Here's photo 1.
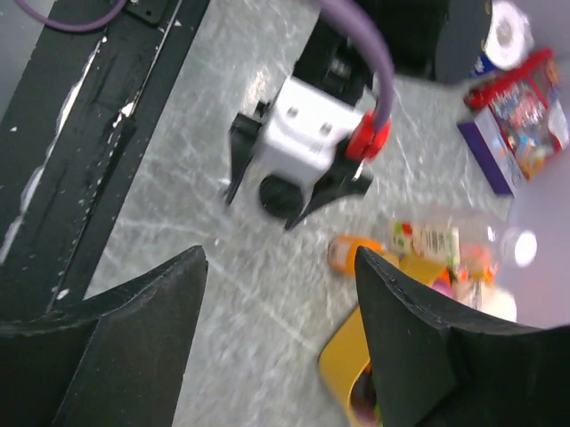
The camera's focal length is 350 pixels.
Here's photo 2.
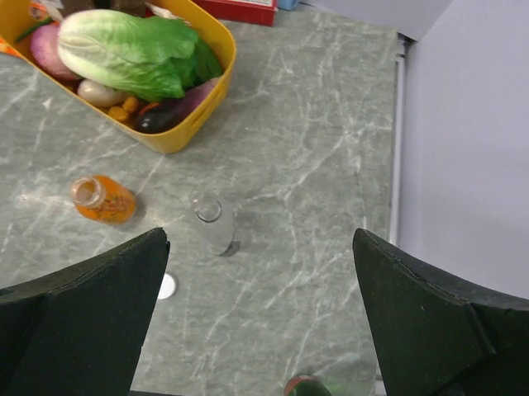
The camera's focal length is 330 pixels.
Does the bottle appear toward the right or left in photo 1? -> right
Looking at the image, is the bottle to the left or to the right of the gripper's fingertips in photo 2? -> left
